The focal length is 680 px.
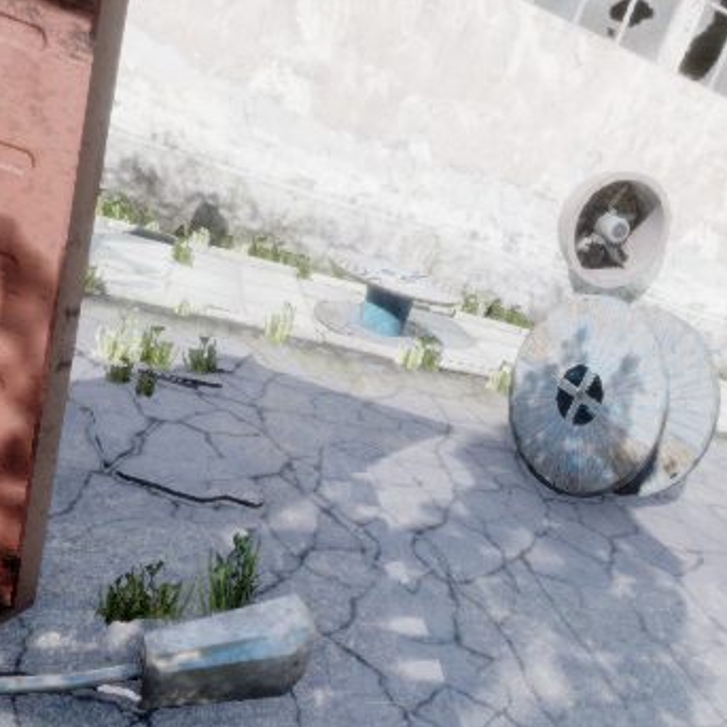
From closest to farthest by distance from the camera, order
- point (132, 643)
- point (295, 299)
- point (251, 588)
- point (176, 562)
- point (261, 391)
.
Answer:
1. point (132, 643)
2. point (251, 588)
3. point (176, 562)
4. point (261, 391)
5. point (295, 299)

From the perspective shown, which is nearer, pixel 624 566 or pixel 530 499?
pixel 624 566

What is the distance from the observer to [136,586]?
369 cm

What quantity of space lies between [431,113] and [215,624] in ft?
34.3

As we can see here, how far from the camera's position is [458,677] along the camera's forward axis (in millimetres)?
4085

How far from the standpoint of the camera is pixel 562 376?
23.0 feet

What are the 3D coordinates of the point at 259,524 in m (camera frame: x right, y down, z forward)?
(-0.74, 1.20, 5.02)

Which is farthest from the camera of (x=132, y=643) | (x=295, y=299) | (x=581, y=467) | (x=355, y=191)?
(x=355, y=191)

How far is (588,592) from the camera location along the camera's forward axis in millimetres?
5371

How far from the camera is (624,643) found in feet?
15.9

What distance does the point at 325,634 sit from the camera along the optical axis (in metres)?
4.14

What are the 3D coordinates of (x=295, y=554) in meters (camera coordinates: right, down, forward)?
(-0.46, 1.36, 4.80)

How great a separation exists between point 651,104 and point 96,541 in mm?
12453

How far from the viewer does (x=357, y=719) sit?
11.8 feet

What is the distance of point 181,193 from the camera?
38.8 feet

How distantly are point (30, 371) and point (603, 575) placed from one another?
474cm

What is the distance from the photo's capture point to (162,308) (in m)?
8.61

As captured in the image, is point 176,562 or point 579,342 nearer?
point 176,562

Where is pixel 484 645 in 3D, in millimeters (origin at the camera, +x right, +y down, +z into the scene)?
(827, 1917, 4423)

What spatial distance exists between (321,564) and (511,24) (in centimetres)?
1035

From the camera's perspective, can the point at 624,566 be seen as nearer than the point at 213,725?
No

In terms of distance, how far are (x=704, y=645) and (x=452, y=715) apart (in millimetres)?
2626

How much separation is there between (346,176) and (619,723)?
1001 centimetres
